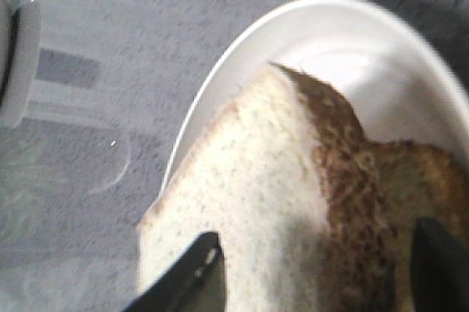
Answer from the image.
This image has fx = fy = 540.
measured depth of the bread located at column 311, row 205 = 13cm
